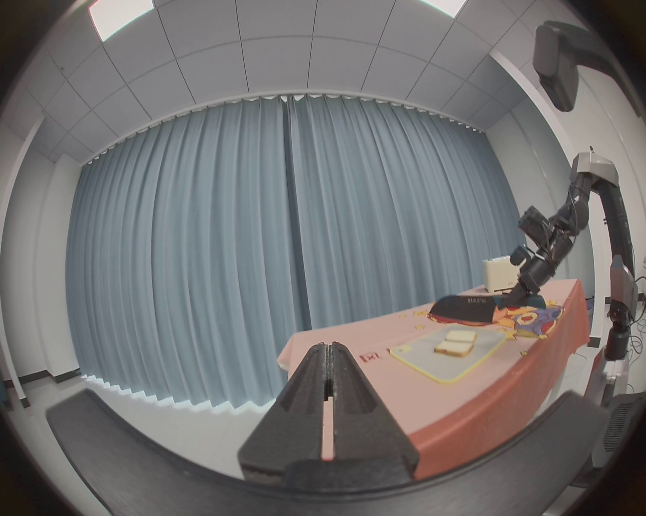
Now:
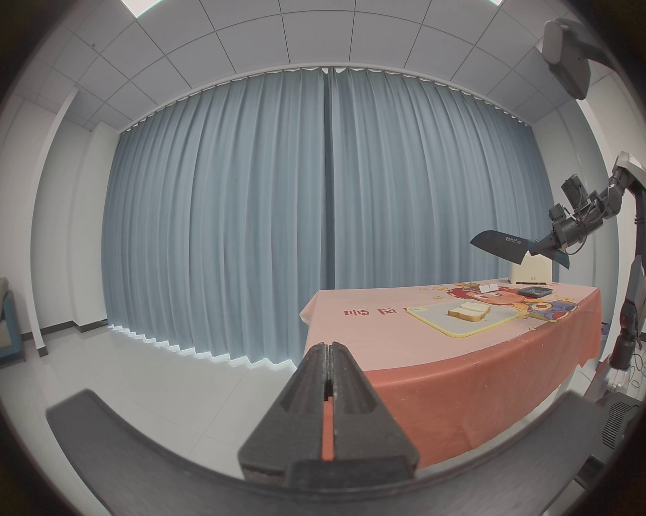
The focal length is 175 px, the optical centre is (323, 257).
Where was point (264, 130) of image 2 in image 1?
[224, 162]
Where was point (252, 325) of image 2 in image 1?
[229, 369]
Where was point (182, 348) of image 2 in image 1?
[159, 398]
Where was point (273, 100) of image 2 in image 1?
[232, 130]
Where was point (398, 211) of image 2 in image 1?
[366, 234]
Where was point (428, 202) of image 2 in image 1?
[394, 222]
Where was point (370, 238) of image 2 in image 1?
[341, 265]
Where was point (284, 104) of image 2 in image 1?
[244, 134]
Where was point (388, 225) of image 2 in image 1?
[357, 250]
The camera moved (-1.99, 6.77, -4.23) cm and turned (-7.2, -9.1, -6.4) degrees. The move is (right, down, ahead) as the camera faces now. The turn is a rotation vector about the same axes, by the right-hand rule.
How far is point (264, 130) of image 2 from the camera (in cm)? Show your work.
Same point in image 1: (224, 162)
Lens distortion: too large to triangulate
Estimated depth ~ 126.3 cm
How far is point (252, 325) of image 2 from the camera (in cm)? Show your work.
Same point in image 1: (229, 369)
Lens distortion: too large to triangulate
Estimated depth ~ 131.7 cm
